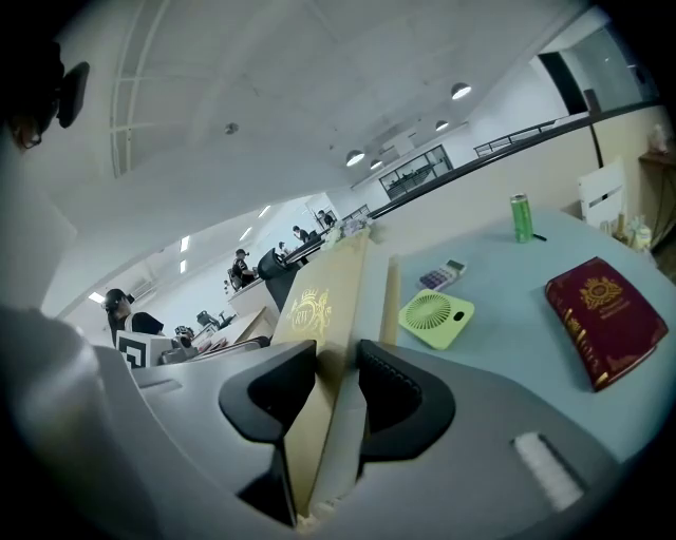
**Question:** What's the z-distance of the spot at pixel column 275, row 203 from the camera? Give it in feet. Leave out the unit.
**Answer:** 10.3

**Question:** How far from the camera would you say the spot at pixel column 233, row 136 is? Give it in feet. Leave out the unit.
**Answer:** 6.9

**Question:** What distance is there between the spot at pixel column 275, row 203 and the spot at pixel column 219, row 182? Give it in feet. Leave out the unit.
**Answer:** 4.0

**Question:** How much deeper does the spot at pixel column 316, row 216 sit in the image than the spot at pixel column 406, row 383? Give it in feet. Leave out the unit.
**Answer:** 17.1

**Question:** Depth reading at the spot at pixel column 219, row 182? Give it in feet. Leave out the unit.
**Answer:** 6.8

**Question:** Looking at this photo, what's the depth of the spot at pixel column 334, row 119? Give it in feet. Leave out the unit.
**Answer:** 10.0

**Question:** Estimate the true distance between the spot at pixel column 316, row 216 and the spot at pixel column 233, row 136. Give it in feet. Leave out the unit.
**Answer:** 11.3

